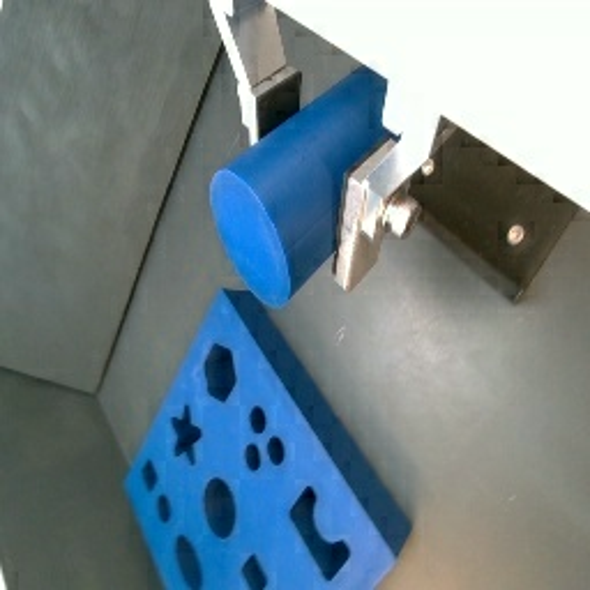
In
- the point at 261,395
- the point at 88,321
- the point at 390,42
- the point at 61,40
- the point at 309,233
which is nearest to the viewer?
the point at 390,42

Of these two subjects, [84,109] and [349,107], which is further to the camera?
[84,109]

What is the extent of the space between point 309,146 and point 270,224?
1.06 inches

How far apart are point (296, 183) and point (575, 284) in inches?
9.39

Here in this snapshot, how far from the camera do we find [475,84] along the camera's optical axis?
0.068 m

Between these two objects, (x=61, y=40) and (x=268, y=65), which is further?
(x=61, y=40)

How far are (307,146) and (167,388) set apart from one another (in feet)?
1.320

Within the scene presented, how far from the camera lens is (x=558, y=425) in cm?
25.1

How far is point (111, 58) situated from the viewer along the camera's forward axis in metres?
0.407

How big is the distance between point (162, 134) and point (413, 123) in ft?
1.343

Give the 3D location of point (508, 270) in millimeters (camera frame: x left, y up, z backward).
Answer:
(-161, 15, -263)

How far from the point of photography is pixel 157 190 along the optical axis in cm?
46.4

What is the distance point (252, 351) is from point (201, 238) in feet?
0.521

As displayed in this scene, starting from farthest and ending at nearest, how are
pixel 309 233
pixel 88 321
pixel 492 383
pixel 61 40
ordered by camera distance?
pixel 88 321 > pixel 61 40 > pixel 492 383 > pixel 309 233

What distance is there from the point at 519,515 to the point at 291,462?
17.3cm

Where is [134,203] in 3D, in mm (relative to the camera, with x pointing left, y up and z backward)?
(198, 91, -464)

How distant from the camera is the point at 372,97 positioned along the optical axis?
138 millimetres

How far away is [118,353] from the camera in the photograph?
522mm

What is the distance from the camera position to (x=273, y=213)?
0.110 meters

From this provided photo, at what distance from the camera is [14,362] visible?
0.506 meters

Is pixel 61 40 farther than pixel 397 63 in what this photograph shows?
Yes

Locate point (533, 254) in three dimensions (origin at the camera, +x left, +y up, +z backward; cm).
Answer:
(-17.5, 2.3, -25.5)

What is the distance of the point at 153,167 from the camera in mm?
454
